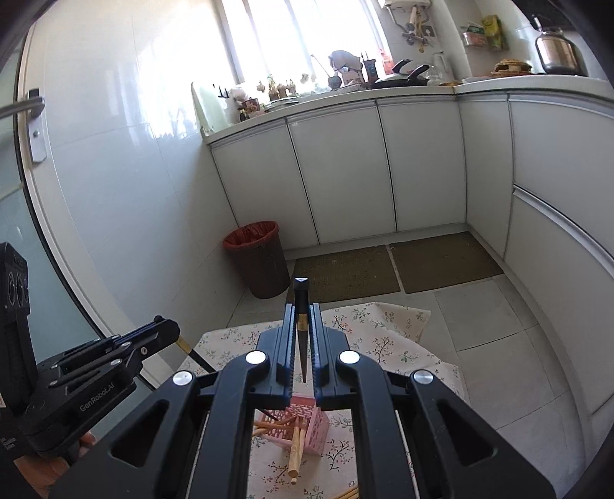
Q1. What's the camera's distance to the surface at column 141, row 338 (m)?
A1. 0.13 meters.

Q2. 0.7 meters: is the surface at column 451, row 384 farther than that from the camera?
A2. Nope.

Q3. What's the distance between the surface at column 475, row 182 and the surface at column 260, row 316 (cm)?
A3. 115 centimeters.

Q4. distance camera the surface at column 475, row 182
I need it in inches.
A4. 33 inches.

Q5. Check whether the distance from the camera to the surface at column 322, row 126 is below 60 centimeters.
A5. Nope.

